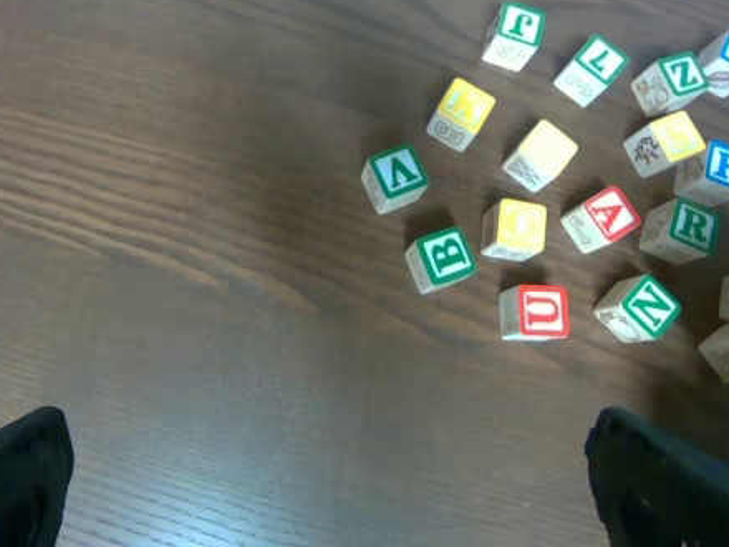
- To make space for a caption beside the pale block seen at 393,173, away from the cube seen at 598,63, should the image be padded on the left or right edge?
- left
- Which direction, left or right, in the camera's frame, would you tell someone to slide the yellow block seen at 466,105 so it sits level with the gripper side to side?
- left
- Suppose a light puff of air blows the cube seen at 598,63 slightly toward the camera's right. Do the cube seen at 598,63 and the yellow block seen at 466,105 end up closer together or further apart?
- further apart
